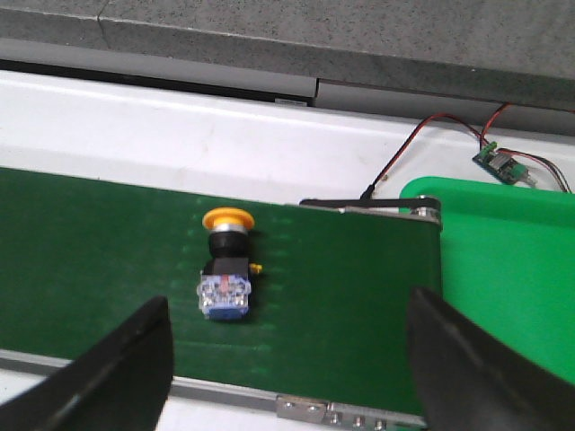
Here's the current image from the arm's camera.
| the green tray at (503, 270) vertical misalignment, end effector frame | down 13 cm |
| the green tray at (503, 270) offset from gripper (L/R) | right 19 cm |
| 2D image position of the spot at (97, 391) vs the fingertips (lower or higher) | lower |
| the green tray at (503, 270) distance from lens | 41 cm |
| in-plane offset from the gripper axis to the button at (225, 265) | left 4 cm / down 8 cm |
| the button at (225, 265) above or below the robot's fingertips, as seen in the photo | above |
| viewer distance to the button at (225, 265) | 31 cm |
